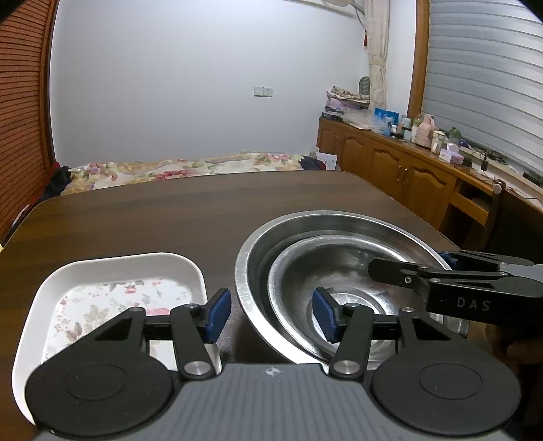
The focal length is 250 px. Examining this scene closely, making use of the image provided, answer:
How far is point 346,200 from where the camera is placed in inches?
16.11

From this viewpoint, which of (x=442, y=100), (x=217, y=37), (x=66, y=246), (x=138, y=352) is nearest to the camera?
(x=138, y=352)

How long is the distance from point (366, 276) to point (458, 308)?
0.092 meters

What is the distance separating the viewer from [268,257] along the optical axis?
184 mm

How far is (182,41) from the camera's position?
1409 millimetres

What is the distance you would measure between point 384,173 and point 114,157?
81.02 inches

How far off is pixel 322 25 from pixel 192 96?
131.4 cm

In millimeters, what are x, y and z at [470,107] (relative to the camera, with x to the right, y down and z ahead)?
(1288, -862, 1124)

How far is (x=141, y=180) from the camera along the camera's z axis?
1.064 meters

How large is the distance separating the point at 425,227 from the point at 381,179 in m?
1.312

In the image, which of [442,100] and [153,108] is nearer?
[442,100]

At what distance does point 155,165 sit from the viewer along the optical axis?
123.5cm

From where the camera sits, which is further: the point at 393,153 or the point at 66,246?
the point at 393,153

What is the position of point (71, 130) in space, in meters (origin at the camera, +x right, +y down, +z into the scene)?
(-1.674, -0.882, 1.422)

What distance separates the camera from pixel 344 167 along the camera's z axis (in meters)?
1.905

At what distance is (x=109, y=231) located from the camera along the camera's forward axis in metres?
0.264

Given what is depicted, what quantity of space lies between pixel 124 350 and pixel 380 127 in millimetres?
1879

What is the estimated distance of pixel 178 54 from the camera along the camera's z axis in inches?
57.64

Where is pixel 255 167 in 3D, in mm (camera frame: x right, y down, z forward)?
(-105, -377, 1309)

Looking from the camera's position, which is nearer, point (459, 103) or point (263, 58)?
point (459, 103)

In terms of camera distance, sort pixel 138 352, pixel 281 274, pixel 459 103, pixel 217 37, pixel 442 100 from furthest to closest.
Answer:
pixel 217 37, pixel 442 100, pixel 459 103, pixel 281 274, pixel 138 352

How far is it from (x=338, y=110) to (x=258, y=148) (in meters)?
0.765

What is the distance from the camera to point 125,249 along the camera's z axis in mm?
238
